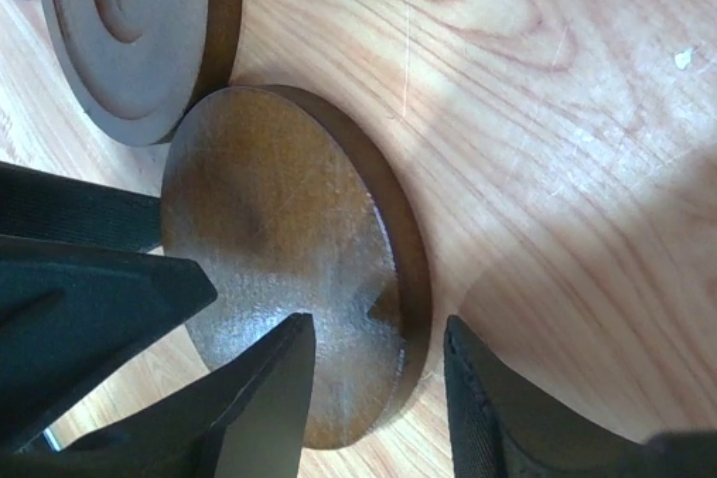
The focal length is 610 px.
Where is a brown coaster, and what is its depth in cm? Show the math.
Pixel: (286, 204)
Opposite edges: (247, 88), (351, 443)
Size in the image = sqrt((351 - 247)^2 + (443 - 88)^2) = 370 px
Actual size ≈ 10.1 cm
Depth = focal length * actual size / size in the image = 610 * 10.1 / 370 = 16.7 cm
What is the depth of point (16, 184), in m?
0.19
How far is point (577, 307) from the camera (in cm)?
12.8
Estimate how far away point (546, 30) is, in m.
0.12
